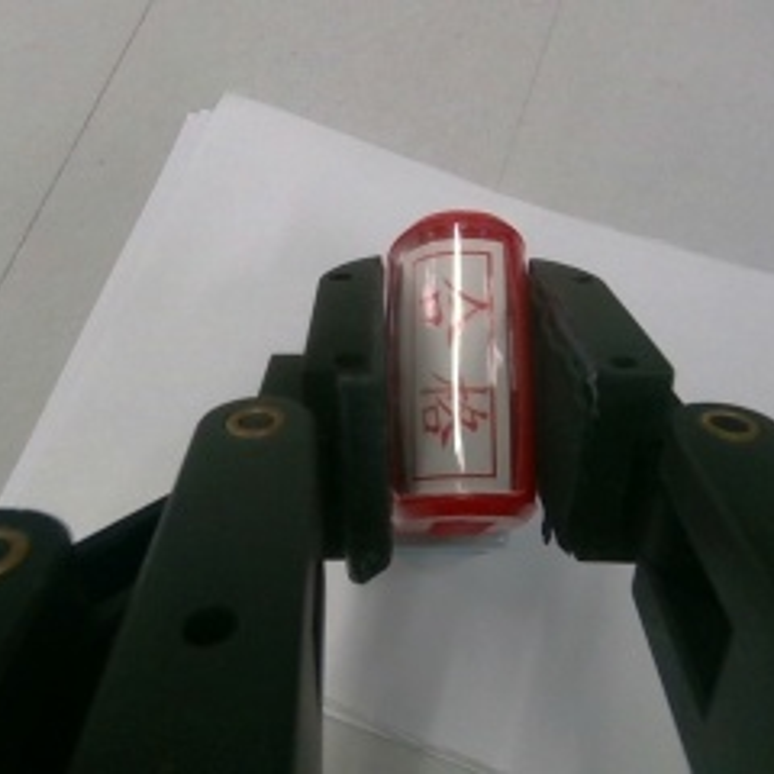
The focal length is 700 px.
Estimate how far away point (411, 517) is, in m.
0.101
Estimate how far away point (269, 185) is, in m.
0.150
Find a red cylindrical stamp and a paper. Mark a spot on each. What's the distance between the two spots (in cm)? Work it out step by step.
Red cylindrical stamp: pixel (456, 378), depth ≈ 10.2 cm
Paper: pixel (704, 359), depth ≈ 14.4 cm
Offset across the image ≈ 5.5 cm
Depth offset = 14.4 − 10.2 = 4.2 cm
Distance = √(offset across the image² + depth offset²) = √(5.5² + 4.2²) = 6.9 cm
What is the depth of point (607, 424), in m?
0.083
